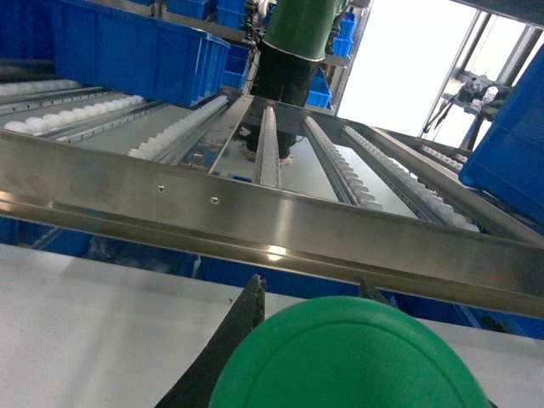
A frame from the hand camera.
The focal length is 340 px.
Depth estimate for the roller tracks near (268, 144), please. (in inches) about 26.7 inches
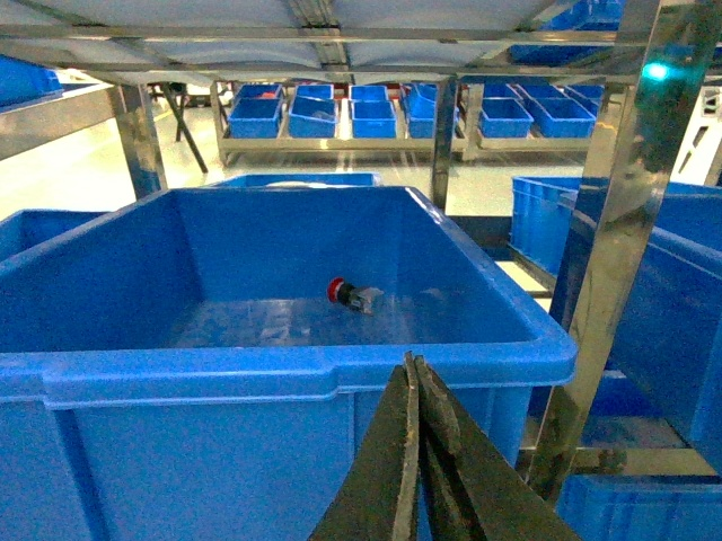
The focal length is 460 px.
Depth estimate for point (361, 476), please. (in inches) about 2.7 inches
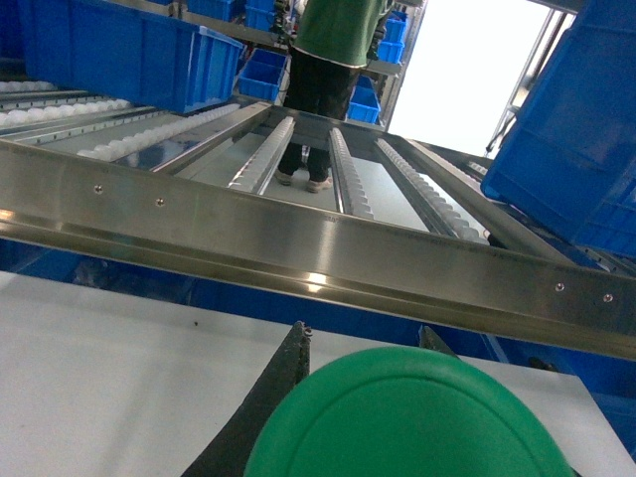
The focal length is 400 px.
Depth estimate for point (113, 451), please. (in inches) about 12.7 inches
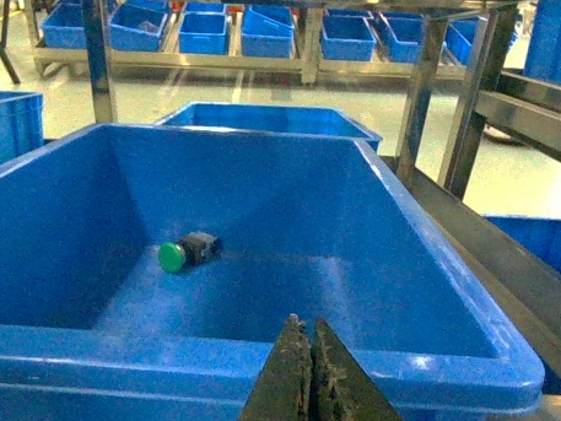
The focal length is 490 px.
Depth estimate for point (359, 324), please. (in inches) about 19.8 inches
